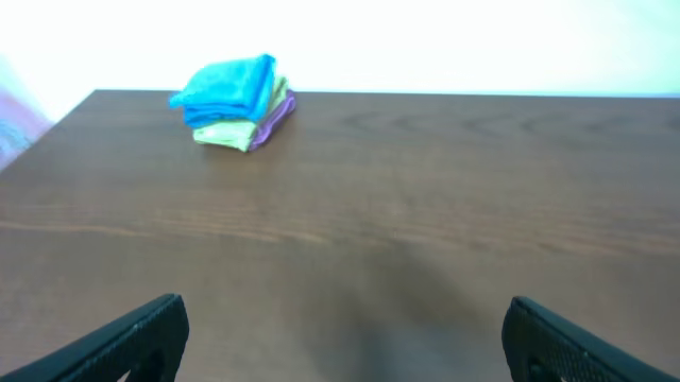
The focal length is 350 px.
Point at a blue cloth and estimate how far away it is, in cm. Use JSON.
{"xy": [225, 93], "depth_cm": 48.5}
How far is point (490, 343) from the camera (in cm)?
32.4
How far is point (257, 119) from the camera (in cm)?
50.5
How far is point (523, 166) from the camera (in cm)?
49.9
